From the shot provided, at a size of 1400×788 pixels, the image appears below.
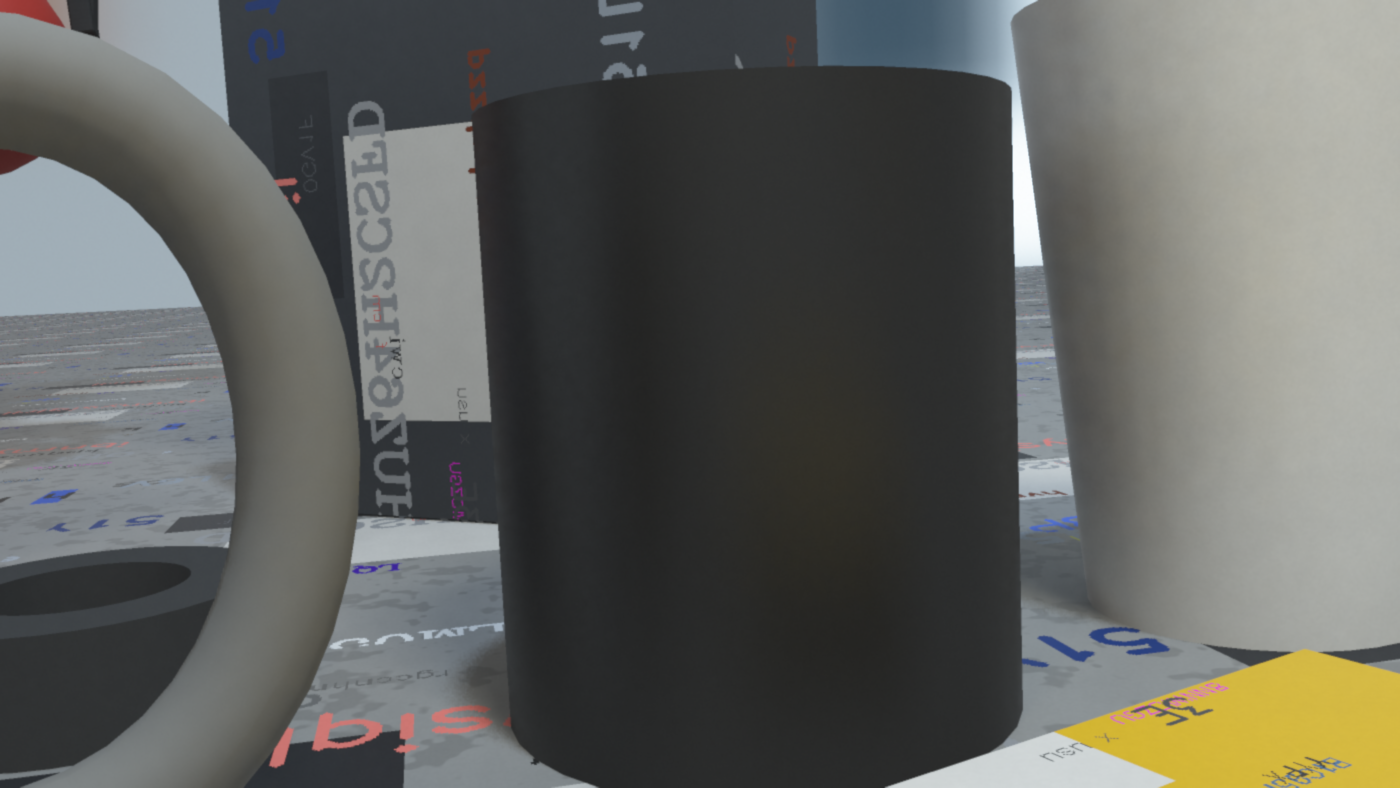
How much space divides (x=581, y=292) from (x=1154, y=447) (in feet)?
0.34

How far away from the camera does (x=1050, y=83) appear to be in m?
0.20

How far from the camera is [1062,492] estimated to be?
0.33 metres

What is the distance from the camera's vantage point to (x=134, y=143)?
0.293 feet

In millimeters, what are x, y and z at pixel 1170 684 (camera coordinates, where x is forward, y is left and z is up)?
(181, -70, -43)

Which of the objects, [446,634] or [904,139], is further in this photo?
[446,634]

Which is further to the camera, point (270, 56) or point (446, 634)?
point (270, 56)

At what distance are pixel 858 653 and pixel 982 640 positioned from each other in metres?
0.02

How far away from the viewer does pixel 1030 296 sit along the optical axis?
1.73 metres

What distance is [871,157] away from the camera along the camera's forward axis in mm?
141

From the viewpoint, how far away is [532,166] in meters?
0.15

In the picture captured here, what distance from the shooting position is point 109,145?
0.09 metres

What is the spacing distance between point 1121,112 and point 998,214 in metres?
0.05

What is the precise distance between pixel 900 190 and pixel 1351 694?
0.07 metres

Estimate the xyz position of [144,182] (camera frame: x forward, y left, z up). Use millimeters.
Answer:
(91, 42, 16)

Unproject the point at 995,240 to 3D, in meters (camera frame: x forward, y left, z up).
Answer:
(0.156, -0.038, 0.020)

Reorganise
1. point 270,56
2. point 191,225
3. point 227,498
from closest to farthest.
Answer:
1. point 191,225
2. point 270,56
3. point 227,498

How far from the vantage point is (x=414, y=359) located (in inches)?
12.74

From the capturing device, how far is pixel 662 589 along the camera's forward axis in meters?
0.15

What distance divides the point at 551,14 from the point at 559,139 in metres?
0.16

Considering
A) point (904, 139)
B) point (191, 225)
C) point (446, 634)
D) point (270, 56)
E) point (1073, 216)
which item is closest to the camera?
point (191, 225)

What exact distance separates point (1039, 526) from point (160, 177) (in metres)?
0.24
